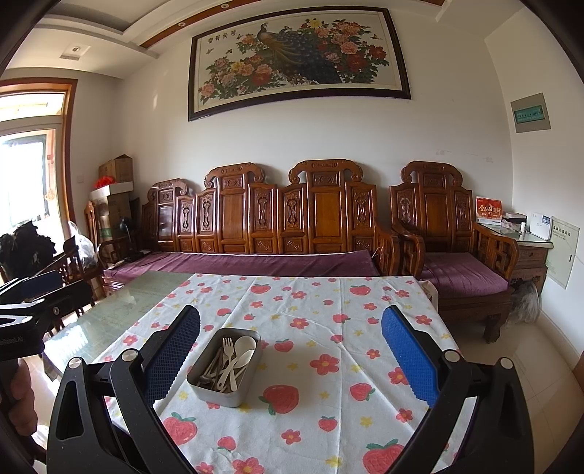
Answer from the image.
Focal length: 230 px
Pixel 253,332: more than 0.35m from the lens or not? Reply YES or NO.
YES

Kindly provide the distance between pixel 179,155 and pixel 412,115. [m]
1.96m

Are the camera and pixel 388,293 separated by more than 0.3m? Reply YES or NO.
YES

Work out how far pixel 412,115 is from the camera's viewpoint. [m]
1.28m

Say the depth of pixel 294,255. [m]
1.54m

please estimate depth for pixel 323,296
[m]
0.79m

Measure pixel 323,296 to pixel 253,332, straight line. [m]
0.33m

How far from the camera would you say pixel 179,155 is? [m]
1.72m

